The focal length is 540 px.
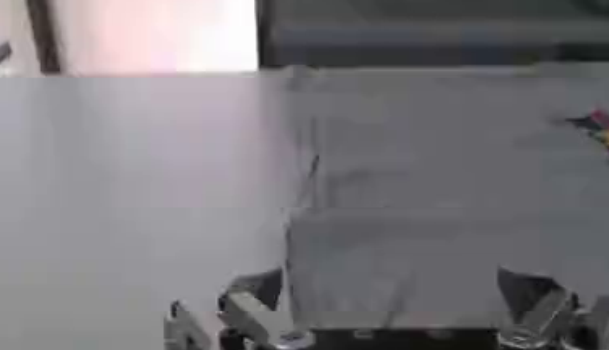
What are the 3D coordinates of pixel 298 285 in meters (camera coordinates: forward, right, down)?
(0.298, -0.002, 0.060)

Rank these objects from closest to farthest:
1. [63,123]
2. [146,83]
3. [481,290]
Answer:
[481,290] → [63,123] → [146,83]

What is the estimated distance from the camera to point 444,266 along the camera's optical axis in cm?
30.8

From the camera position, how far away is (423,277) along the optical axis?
11.81 inches

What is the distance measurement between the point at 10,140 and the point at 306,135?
0.256 meters

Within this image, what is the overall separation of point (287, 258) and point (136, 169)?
0.173m

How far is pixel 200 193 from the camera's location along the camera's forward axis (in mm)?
396

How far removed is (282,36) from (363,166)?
810mm

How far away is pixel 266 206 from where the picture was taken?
37.8 centimetres

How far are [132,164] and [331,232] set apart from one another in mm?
187

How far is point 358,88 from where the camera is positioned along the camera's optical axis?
60.3cm

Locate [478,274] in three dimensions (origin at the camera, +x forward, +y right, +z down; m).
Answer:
(0.299, 0.100, 0.057)

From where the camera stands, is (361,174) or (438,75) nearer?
(361,174)

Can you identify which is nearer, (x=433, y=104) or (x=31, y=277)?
(x=31, y=277)

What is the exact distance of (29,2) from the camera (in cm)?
170.9

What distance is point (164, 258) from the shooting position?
32.7cm

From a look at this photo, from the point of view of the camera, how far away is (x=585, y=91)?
58.9cm

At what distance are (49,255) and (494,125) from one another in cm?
38.5

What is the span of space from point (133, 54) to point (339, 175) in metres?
1.536

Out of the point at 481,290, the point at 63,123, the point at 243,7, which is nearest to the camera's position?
the point at 481,290

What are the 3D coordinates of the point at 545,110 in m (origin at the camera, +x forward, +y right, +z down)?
(0.533, 0.252, -0.067)

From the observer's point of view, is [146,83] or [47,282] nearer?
[47,282]

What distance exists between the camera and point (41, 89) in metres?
0.612
